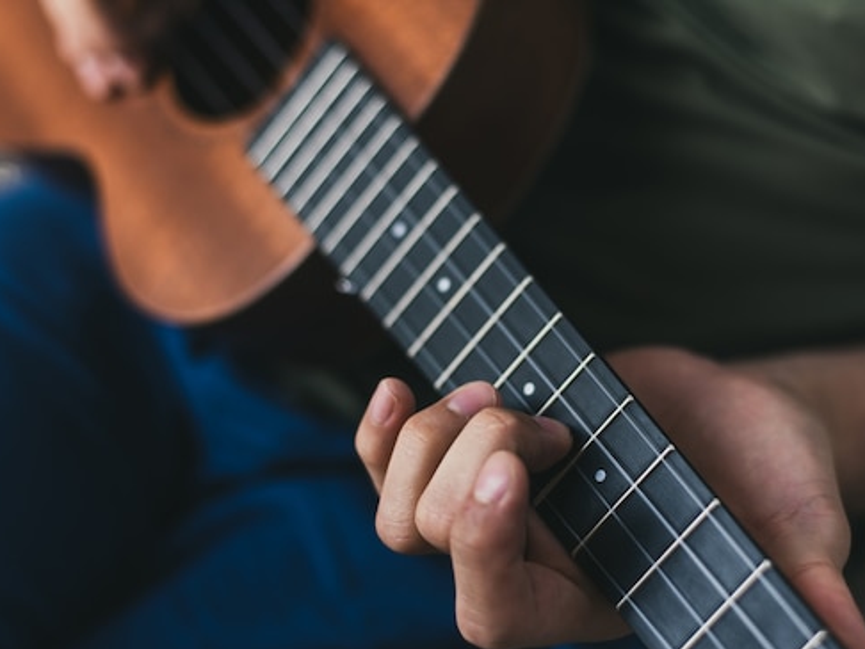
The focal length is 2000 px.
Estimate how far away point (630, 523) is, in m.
0.511
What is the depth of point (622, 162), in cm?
69.9
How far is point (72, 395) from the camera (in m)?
0.700
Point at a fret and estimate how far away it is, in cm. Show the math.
Pixel: (303, 118)
Edge pixels: (264, 173), (342, 56)
Apparent size = √((342 − 264)² + (173 − 56)²) = 141 px
Actual size ≈ 4.5 cm
Depth = focal length × actual size / apparent size = 2000 × 4.5 / 141 = 63.8 cm
